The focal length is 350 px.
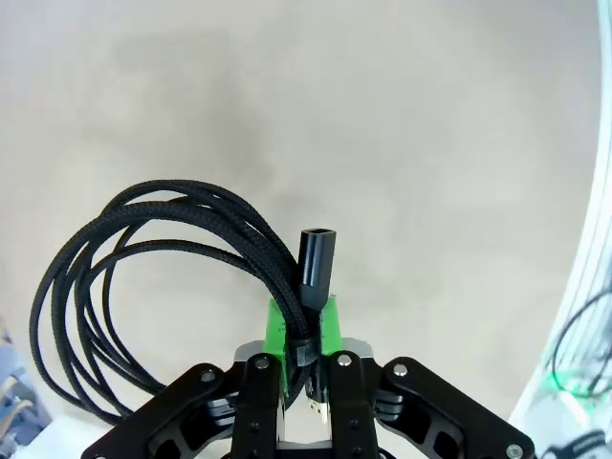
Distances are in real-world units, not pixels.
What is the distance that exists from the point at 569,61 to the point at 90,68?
0.35 meters

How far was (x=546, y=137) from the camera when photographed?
0.20m

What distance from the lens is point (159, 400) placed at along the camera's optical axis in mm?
86

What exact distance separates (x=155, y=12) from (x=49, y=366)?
393mm

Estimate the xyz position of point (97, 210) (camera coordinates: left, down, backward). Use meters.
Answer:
(0.163, -0.019, -0.238)

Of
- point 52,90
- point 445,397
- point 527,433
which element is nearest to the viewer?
point 445,397

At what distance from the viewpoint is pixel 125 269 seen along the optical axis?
254 mm

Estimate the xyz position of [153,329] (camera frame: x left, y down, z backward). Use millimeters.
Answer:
(132, 82, -273)

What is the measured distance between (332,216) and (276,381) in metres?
0.14

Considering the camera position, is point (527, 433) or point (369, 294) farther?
point (527, 433)

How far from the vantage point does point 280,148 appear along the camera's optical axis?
0.21m

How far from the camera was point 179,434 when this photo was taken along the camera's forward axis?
8.3 cm

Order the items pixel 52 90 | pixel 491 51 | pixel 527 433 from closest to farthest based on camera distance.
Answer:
pixel 491 51, pixel 52 90, pixel 527 433

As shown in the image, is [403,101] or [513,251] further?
[513,251]

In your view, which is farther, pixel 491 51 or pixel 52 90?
pixel 52 90

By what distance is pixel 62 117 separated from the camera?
21.1cm

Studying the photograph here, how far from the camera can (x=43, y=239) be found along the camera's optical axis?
251 millimetres

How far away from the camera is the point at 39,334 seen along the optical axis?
0.973ft

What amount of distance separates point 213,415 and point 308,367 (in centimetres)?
5.5

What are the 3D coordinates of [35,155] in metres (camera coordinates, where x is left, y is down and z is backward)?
(0.227, -0.067, -0.223)

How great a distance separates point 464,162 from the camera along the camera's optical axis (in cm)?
20.8

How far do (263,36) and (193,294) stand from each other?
191 millimetres

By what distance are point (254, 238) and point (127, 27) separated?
0.609 feet
